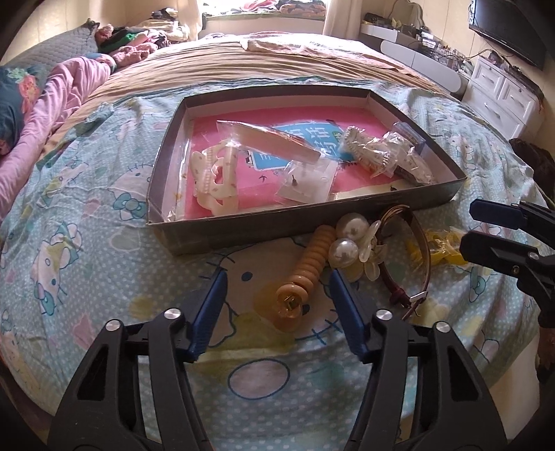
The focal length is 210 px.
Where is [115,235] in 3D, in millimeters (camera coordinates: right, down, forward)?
(-143, 12, 149)

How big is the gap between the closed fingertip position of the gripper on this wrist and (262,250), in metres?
0.03

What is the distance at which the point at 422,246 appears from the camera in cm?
13.9

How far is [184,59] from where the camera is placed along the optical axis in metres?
0.62

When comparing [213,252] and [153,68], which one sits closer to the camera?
[213,252]

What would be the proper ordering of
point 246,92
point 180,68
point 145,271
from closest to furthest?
1. point 145,271
2. point 246,92
3. point 180,68

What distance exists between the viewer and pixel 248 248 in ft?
0.48

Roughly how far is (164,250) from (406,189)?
0.19 metres

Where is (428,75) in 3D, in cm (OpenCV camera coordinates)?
(122.3, -118.1, 108.7)

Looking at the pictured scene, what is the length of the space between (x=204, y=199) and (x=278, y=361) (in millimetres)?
120

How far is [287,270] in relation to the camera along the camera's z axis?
0.461ft

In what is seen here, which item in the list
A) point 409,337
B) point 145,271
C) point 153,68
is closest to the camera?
point 409,337

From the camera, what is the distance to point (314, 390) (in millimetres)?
93

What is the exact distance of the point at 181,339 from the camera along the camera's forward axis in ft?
0.21

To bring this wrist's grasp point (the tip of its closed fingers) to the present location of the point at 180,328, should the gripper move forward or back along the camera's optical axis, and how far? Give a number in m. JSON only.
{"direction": "back", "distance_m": 0.063}

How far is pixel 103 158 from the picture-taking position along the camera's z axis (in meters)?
0.23

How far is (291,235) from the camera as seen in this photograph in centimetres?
15.3

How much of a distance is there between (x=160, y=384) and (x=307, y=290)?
92mm

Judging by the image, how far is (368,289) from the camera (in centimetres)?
13.3

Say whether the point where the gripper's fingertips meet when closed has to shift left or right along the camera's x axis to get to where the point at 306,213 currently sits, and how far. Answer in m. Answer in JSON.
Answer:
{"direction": "right", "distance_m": 0.018}

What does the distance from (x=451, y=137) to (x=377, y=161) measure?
0.840 feet

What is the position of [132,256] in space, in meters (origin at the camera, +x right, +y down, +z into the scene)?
(-0.114, 0.028, 0.139)

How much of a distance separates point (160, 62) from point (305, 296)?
110.4cm

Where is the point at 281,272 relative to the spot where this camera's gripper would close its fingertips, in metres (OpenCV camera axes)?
(0.003, -0.001, 0.009)

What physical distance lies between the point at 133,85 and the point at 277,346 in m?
0.76

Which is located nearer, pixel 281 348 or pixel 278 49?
pixel 281 348

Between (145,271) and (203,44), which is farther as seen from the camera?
(203,44)
